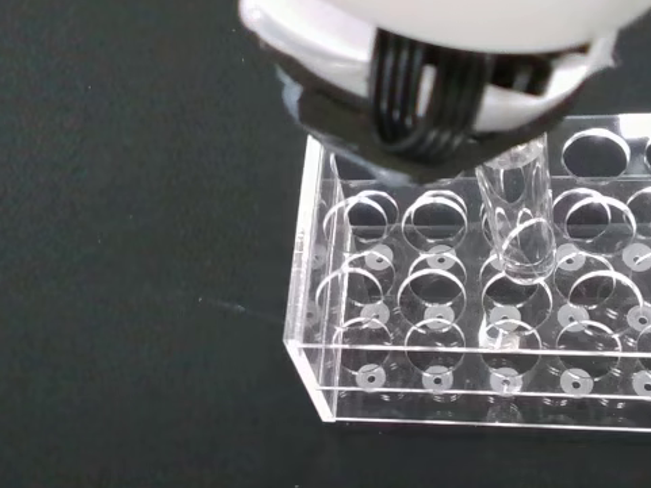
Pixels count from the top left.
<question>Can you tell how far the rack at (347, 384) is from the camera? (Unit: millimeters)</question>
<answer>288</answer>
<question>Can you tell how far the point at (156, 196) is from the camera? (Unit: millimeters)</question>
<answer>351</answer>
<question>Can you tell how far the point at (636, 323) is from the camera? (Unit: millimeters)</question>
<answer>276</answer>
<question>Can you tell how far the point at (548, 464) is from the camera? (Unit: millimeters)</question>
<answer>275</answer>
